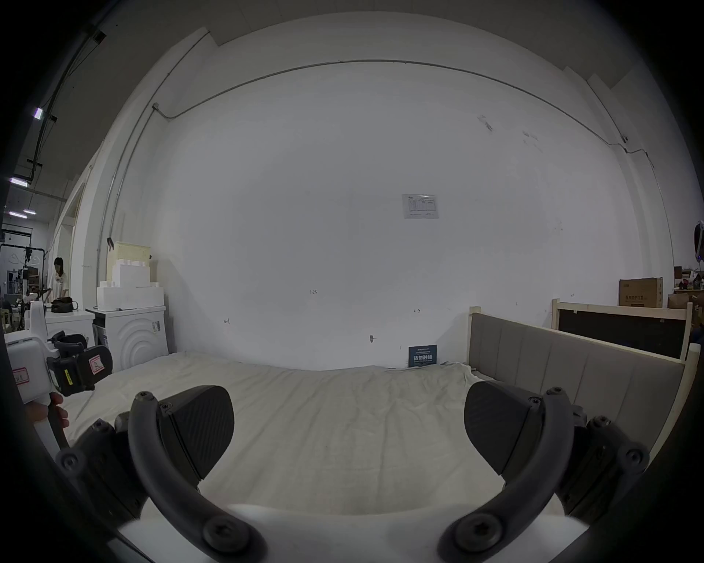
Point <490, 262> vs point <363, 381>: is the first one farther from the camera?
yes
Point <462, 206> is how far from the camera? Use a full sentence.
The picture puts point <462, 206> at a depth of 118.3 centimetres.
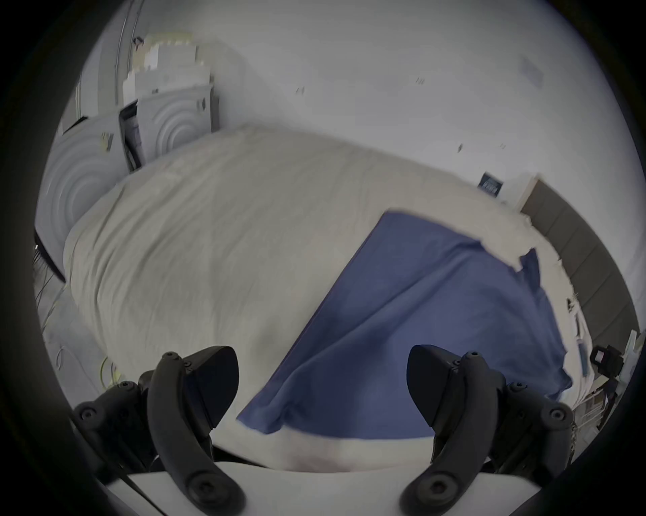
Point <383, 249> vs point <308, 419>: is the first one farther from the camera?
yes
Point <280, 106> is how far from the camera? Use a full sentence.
The picture puts point <280, 106> at a depth of 91.6 centimetres.
